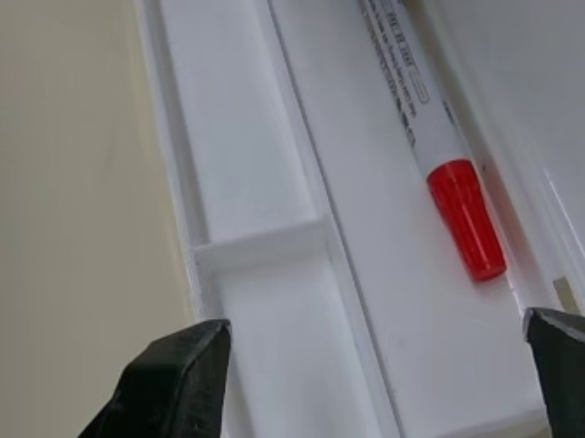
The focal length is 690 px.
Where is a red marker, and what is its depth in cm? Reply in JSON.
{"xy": [421, 103], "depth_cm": 19.2}
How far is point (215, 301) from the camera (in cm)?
17.8
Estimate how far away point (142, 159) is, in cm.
19.8
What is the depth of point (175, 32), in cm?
21.5
